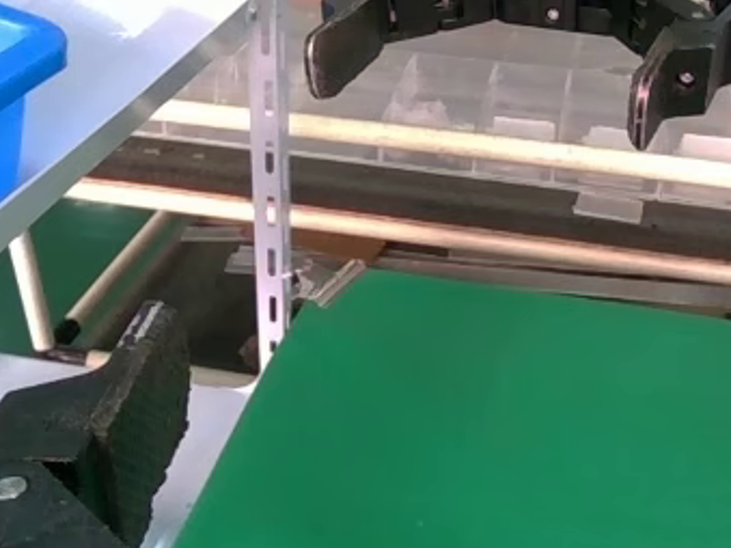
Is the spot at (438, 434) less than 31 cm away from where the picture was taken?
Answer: No.
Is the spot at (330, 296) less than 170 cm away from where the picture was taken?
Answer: Yes.
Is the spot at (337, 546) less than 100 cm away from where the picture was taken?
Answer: Yes.
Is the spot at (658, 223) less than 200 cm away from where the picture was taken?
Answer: Yes.
